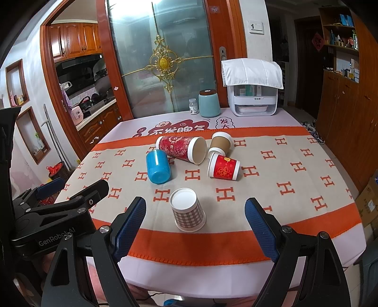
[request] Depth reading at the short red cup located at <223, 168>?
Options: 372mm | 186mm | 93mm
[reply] 372mm
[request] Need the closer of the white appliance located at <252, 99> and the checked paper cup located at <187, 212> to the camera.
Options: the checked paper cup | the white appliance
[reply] the checked paper cup
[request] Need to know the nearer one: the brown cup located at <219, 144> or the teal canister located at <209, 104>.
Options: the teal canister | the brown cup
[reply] the brown cup
